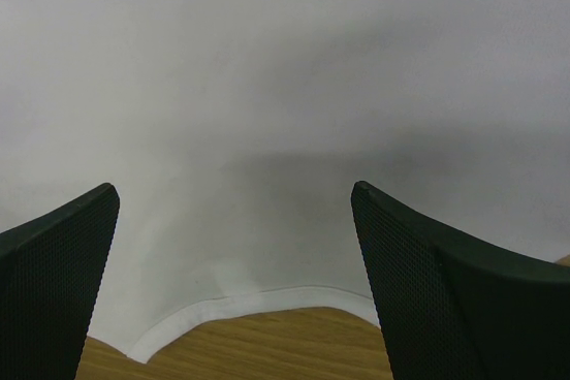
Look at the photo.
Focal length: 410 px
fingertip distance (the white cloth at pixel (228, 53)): 8 cm
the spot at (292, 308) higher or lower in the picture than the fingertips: lower
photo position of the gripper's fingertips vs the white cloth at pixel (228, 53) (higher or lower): lower
